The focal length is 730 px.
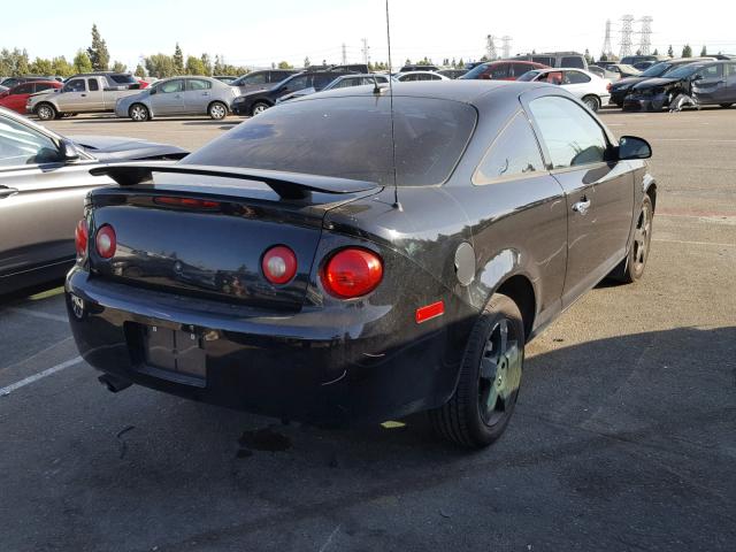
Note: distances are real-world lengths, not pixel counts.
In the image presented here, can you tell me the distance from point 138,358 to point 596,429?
209 cm

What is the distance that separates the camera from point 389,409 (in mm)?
2703

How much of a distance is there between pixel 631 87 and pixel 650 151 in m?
20.7

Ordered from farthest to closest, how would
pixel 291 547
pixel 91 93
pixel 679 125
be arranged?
pixel 91 93
pixel 679 125
pixel 291 547

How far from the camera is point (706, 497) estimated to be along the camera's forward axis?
2.85 meters

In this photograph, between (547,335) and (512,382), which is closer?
(512,382)

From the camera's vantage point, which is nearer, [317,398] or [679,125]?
[317,398]

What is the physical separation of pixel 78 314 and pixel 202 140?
47.4 feet

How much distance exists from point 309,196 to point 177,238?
56cm

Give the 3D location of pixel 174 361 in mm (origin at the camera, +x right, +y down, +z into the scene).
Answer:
(-759, 336, 2842)

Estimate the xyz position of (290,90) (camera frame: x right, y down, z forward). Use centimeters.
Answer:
(-250, -598, 2336)

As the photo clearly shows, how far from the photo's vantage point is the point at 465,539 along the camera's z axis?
2613 mm

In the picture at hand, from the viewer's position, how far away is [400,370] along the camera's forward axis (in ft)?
8.82

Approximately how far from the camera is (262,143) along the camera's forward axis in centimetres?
368

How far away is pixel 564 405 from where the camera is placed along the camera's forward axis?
143 inches

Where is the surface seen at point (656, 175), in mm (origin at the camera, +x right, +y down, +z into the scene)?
(4274, -1493, 10758)

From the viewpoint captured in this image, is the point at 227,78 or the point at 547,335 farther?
the point at 227,78

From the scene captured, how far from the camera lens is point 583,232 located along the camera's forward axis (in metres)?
4.09

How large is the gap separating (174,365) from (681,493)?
207 cm

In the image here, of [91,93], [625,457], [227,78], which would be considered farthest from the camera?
[227,78]

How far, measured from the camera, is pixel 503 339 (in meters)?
3.29

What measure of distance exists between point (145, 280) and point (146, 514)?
917mm

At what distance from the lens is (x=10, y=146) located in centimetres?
552
